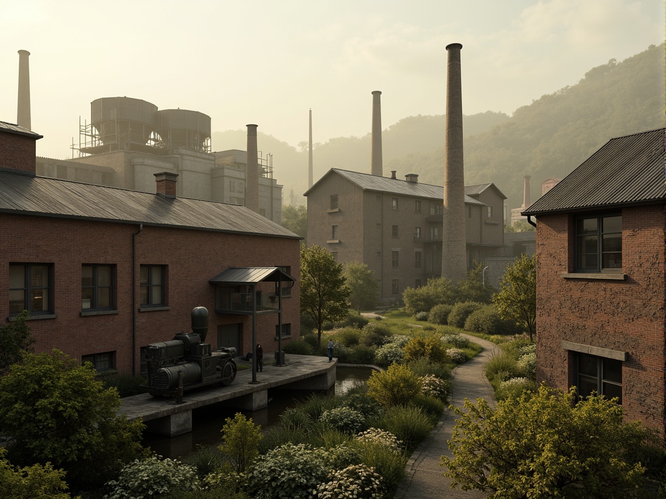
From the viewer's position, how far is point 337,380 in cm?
2419

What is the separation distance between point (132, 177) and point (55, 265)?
47.5 metres

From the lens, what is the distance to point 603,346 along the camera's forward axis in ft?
42.2

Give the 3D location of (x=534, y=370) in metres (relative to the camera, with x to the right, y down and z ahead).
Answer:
(8.43, 5.05, 19.77)

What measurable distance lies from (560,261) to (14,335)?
626 inches

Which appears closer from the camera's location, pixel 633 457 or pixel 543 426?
pixel 543 426

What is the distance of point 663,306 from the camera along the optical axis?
37.0 feet

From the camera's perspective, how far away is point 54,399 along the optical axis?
9922 millimetres

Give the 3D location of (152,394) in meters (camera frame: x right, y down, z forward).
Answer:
(-6.49, 5.21, 16.98)

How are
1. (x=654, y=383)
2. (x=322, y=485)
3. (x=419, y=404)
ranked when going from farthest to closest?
(x=419, y=404) > (x=654, y=383) > (x=322, y=485)

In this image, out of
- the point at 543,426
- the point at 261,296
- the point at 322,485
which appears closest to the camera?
the point at 543,426

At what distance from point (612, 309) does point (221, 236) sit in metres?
17.3

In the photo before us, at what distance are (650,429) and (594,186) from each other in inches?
259

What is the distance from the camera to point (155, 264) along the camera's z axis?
2066cm

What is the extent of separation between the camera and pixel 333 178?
52.1 meters

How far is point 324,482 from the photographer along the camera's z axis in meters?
10.1

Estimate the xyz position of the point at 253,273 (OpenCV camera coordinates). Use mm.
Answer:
(-3709, 1122, 22062)

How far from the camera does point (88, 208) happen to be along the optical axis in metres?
18.6

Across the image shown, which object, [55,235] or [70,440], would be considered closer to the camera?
[70,440]

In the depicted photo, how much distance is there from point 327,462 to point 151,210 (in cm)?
1530

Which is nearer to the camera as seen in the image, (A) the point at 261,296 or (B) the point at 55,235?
(B) the point at 55,235

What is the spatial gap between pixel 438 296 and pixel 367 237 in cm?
993

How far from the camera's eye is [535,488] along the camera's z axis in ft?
24.7
